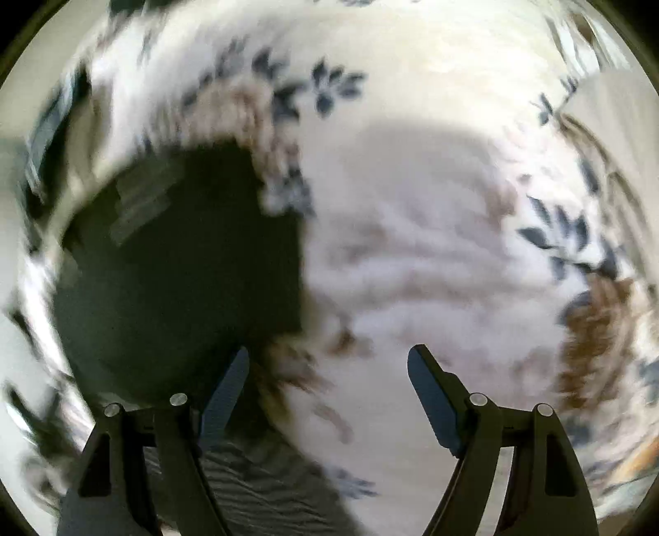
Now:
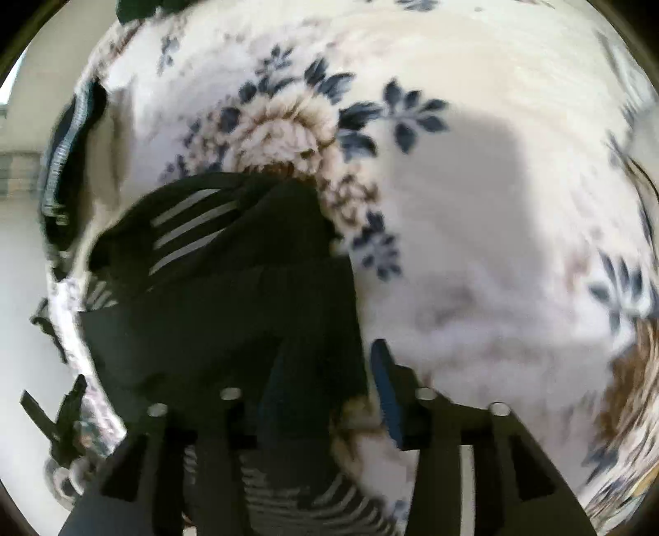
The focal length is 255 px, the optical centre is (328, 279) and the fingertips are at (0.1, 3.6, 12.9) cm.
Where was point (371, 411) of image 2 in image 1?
[297, 355]
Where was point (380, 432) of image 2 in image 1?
[309, 381]
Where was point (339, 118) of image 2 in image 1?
[273, 94]
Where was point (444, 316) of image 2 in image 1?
[356, 253]
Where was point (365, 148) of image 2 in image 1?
[290, 116]
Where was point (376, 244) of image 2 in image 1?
[294, 192]
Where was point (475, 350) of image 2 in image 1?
[393, 288]
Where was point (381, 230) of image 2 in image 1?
[299, 180]
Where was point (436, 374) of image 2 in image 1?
[356, 314]
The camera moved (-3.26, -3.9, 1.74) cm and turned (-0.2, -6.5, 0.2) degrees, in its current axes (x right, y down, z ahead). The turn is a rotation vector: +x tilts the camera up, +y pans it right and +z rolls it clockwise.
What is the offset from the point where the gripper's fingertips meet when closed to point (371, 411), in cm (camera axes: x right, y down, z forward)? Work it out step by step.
Match in image 1: (297, 355)
Lens distortion: too large to triangulate
Depth by eye ≈ 16.1 cm
Right of the camera ≈ 3.1 cm
Down from the camera ≈ 9.4 cm
Offset = (right, down, depth) − fingertips = (3.1, 9.4, 16.1) − (0.1, 3.6, 12.9) = (3.0, 5.8, 3.2) cm
Would the fingertips close on that exact spot? no
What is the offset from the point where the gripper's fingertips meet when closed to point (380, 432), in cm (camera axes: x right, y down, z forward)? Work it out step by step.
Match in image 1: (309, 381)
Lens distortion: too large to triangulate
Depth by eye ≈ 16.1 cm
Right of the camera ≈ 3.9 cm
Down from the camera ≈ 11.3 cm
Offset = (right, down, depth) − fingertips = (3.9, 11.3, 16.1) − (0.1, 3.6, 12.9) = (3.8, 7.7, 3.2) cm
Would the fingertips close on that exact spot? no
